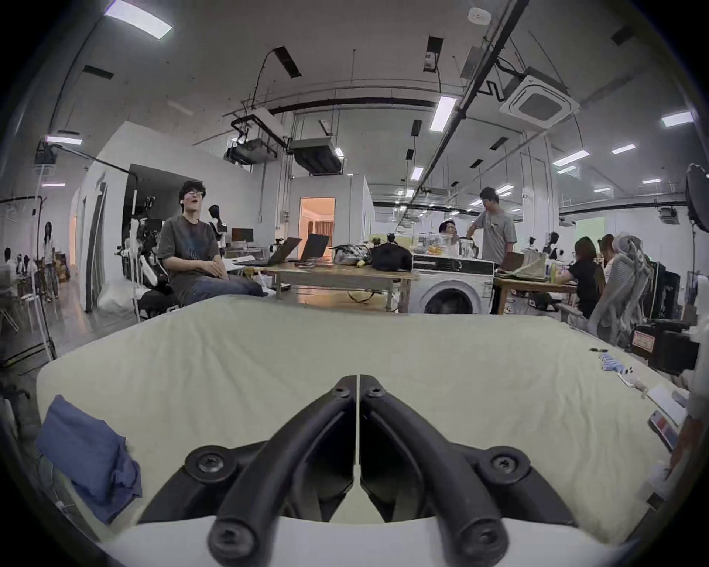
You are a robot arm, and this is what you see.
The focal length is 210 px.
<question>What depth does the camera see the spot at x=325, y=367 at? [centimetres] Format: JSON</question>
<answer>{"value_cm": 48}</answer>
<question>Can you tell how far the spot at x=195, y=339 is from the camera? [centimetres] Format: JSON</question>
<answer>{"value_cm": 50}</answer>
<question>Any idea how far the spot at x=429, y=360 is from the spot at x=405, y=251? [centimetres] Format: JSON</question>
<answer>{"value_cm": 82}</answer>
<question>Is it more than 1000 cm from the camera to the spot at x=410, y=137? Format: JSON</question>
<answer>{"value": false}</answer>
